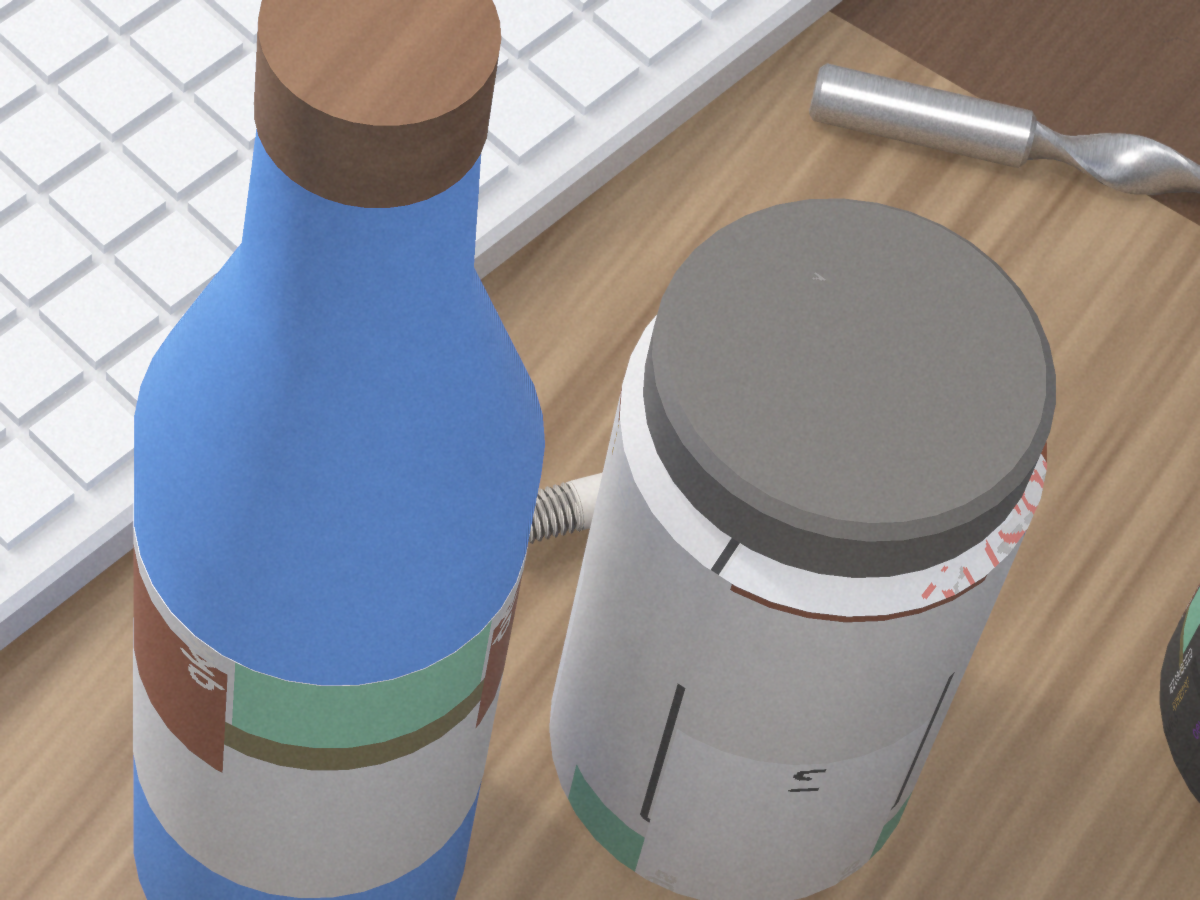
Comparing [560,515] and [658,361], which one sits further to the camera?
[560,515]

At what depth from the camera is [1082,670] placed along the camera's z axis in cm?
65.1

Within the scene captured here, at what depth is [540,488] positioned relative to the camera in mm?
645

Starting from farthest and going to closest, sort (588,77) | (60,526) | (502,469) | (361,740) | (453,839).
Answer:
(588,77) > (60,526) > (453,839) > (361,740) > (502,469)

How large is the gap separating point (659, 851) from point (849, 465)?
0.116m

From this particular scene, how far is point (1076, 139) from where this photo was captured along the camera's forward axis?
0.708 metres

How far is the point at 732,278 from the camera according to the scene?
526 mm

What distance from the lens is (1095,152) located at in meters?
0.706

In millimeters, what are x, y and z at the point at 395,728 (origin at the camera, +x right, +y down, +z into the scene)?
(-31, 42, 517)

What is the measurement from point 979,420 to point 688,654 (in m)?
0.063

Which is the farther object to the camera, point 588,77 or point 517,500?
point 588,77

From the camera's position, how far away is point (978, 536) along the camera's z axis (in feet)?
1.700

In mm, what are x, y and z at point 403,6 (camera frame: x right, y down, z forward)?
(-24, -55, 421)

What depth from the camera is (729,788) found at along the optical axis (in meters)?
0.572

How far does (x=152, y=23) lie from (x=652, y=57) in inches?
4.00

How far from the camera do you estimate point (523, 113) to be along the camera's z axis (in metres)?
0.685

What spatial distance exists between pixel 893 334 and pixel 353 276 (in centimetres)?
11.6
